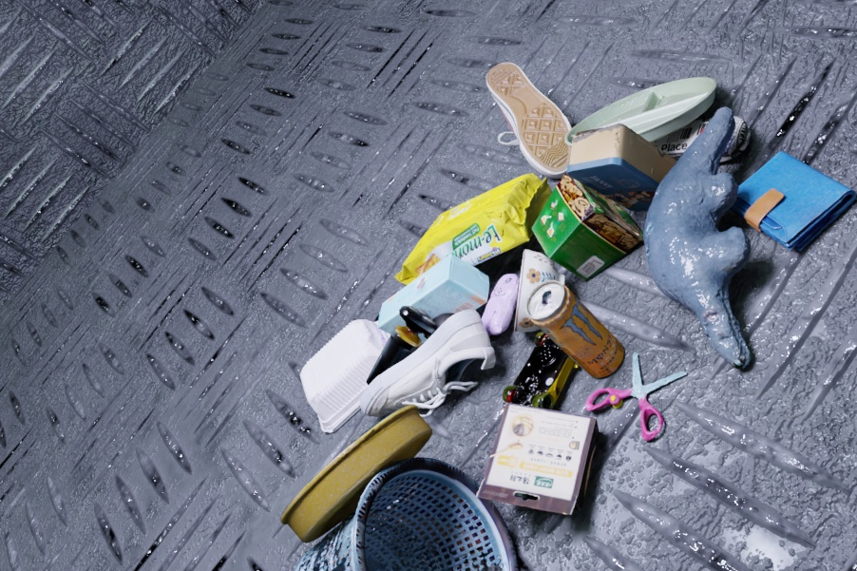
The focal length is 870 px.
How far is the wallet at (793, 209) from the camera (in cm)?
106.4
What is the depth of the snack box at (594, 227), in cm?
120.0
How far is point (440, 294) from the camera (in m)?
1.27
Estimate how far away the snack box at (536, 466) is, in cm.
101.5
